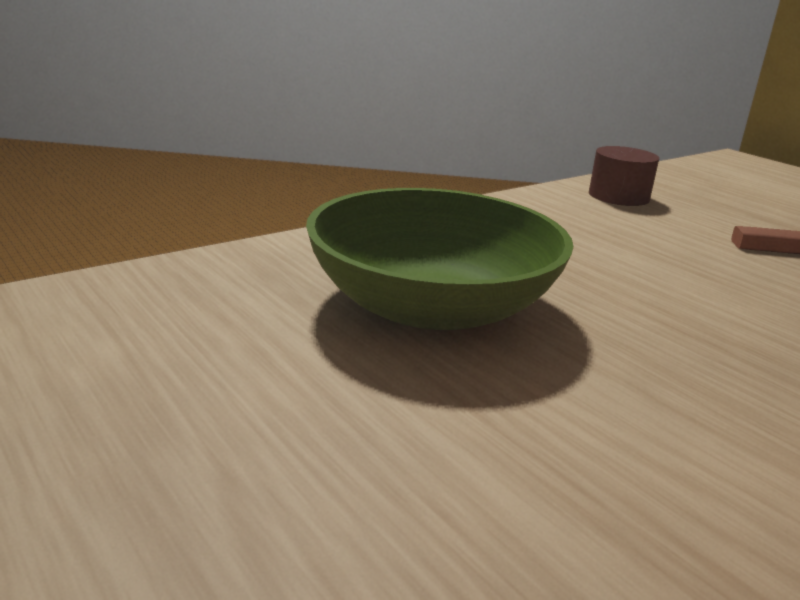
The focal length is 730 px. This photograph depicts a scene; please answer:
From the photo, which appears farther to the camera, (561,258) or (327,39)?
(327,39)

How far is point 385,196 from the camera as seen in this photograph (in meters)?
0.297

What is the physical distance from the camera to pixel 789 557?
0.167 metres

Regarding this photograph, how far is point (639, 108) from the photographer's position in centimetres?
302.3

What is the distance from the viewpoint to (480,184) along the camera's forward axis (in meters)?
3.108

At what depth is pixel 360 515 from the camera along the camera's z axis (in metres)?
0.170

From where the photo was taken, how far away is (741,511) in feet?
0.590

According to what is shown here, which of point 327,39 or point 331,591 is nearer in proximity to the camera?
point 331,591

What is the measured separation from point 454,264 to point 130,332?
0.126 m

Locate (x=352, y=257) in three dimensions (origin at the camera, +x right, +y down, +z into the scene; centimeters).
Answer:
(-1.8, -1.6, 28.1)

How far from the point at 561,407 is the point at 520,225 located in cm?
9.5

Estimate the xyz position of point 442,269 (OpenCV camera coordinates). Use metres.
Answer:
(0.017, -0.012, 0.293)

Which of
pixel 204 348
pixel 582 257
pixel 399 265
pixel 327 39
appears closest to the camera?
pixel 204 348

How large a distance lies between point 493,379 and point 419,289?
0.037m

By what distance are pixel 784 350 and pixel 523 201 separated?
168 millimetres

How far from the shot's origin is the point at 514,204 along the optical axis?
292mm

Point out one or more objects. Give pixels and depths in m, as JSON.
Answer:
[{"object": "cylinder", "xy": [623, 175], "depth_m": 0.392}]

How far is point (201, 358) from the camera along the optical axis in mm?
228
